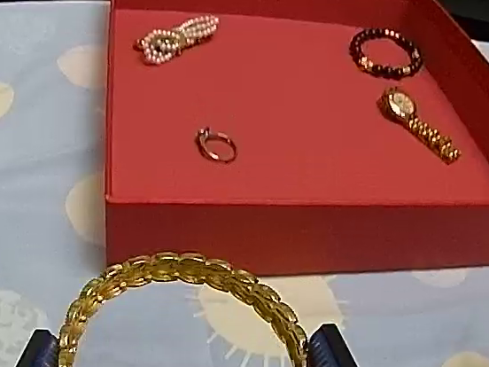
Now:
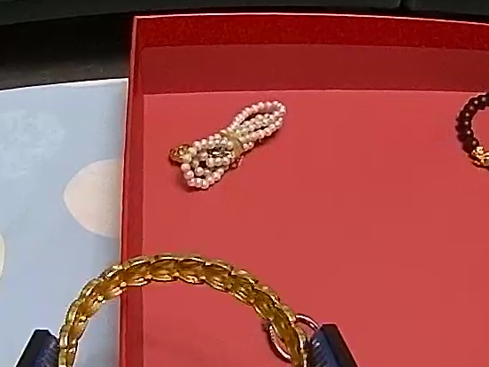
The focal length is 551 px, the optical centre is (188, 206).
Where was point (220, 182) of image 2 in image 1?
[170, 61]
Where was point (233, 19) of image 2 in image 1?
out of view
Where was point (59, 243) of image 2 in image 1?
[54, 87]
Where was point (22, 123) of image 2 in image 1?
[23, 22]
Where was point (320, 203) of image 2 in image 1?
[239, 79]
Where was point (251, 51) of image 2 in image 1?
out of view
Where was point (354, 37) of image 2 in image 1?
out of view
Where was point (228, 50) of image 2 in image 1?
out of view
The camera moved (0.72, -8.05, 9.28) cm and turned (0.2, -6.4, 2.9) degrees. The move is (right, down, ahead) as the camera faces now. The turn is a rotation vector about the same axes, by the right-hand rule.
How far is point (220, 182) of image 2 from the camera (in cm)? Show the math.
Match in image 1: (170, 61)
Lens distortion: small
With the camera's turn undone = (170, 61) rotated by (-0.2, 6.4, -2.9) degrees = (224, 62)
Shift in y = 62 - 182 = -120 px
Pixels from centre = 62 - 206 = -144 px
Depth = (focal length · move down - pixels from centre · move ahead) / shift = (551 · (-8.05) - (-144) · 9.28) / (-120) = (-4435.55 - (-1336.32)) / (-120) = -3099.23 / (-120) = 25.8 cm
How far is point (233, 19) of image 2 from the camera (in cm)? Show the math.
Match in image 1: out of view, so can't triangulate
Depth by eye ≈ 26.6 cm
